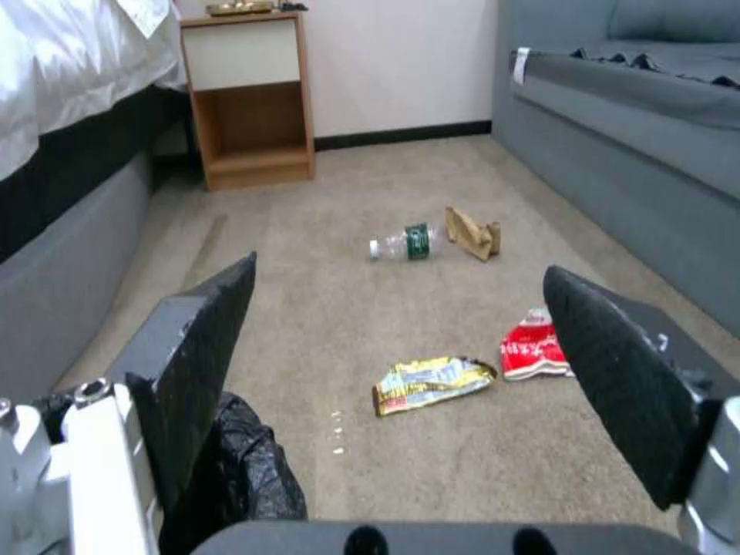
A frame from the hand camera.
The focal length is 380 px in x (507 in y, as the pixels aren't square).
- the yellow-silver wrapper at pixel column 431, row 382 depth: 63 centimeters
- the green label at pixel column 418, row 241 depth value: 92 centimeters
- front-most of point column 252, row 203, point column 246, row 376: Point column 246, row 376
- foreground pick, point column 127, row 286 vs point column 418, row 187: Point column 127, row 286
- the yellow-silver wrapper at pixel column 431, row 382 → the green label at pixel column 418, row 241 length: 35 centimeters
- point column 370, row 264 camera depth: 94 centimeters
